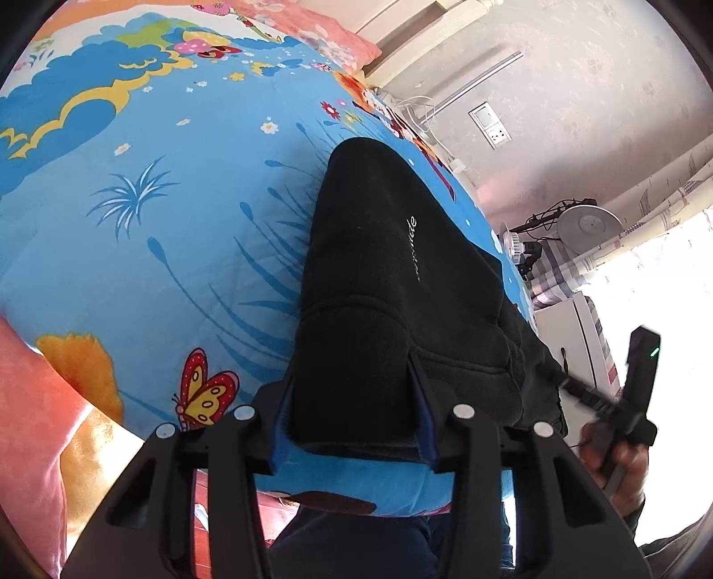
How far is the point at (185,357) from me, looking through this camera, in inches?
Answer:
3.8 in
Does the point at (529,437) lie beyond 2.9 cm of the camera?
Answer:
yes
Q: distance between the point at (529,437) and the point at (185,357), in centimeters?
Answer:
13.0 cm
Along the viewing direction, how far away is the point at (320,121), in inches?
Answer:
9.8 in
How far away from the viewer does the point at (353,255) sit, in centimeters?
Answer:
12.4 cm
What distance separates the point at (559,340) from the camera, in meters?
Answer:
0.591 m
